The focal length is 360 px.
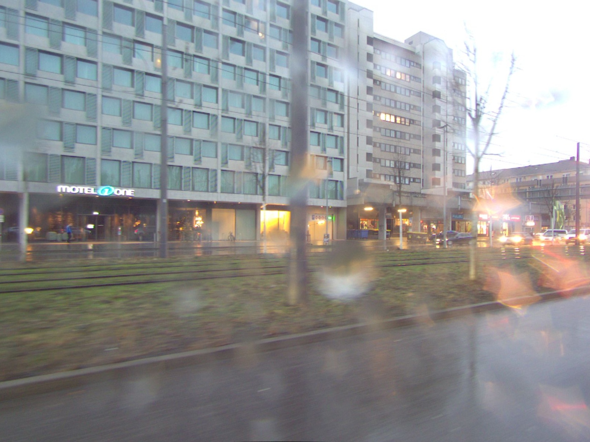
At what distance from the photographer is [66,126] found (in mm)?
31287

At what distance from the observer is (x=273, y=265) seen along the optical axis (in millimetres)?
11060

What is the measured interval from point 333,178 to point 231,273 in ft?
130

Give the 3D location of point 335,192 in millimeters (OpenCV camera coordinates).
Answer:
(5271, -3588, 47450)

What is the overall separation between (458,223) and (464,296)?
268 cm

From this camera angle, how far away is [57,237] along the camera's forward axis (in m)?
32.6

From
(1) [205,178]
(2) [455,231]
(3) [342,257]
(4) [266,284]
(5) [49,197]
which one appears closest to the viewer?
(4) [266,284]

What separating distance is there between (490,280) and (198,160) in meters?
33.1

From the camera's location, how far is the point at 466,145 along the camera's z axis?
9114 millimetres

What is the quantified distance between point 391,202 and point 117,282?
46541 millimetres

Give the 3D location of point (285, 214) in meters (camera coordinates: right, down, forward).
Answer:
(-0.17, -0.10, 6.12)

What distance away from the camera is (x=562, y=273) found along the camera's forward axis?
10.2 metres

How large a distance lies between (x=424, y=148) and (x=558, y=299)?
71.1m

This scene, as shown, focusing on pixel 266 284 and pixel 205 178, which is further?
pixel 205 178

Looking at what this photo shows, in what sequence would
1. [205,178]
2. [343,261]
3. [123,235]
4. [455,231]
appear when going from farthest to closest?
1. [205,178]
2. [123,235]
3. [343,261]
4. [455,231]

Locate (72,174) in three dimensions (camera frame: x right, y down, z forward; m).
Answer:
(-20.64, -4.11, 33.03)

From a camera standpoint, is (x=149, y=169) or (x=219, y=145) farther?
(x=219, y=145)

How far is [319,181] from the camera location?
48475mm

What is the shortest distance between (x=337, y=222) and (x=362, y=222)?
9.68m

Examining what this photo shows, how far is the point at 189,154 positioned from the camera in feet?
122

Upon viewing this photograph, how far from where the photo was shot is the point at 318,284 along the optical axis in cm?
797

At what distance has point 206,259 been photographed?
12.9m
